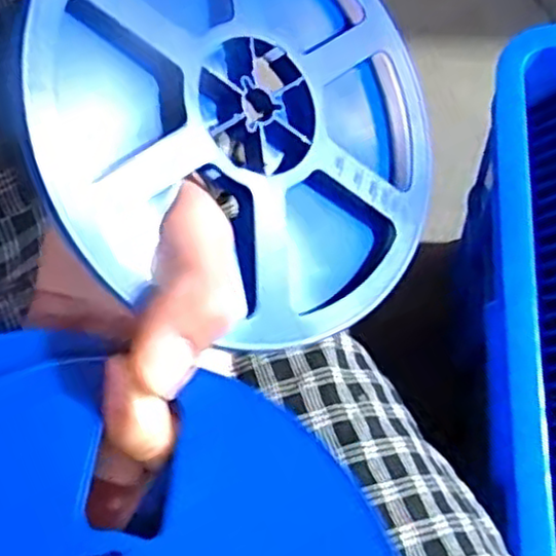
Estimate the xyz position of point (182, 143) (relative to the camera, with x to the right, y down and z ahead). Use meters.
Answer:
(-0.033, -0.047, 0.244)

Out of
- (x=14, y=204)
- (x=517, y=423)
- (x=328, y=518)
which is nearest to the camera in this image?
(x=328, y=518)

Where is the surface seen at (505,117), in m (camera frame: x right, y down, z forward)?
(0.151, -0.110, 0.507)

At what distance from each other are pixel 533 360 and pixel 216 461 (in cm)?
28.5

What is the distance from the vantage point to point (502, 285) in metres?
0.479

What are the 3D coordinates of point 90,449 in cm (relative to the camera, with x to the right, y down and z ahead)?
(-5.8, 5.3, 22.0)

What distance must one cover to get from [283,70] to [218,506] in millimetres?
162

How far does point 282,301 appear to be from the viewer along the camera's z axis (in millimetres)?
259

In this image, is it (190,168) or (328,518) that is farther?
(190,168)

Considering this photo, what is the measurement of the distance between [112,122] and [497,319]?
326 mm

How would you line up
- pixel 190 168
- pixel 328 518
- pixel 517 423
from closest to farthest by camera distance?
pixel 328 518 < pixel 190 168 < pixel 517 423

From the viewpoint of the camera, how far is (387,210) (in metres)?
0.293

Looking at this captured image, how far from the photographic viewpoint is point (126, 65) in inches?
9.18

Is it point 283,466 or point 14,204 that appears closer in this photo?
point 283,466

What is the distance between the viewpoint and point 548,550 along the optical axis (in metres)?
0.431

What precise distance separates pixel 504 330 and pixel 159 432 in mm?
302

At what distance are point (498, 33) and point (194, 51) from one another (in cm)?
100.4

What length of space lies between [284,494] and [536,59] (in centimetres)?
43.1

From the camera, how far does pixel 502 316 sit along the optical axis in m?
0.480

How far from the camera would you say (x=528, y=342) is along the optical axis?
45.9 cm

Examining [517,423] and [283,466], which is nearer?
[283,466]

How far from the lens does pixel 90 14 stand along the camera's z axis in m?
0.224

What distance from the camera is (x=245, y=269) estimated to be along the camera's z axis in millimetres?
250
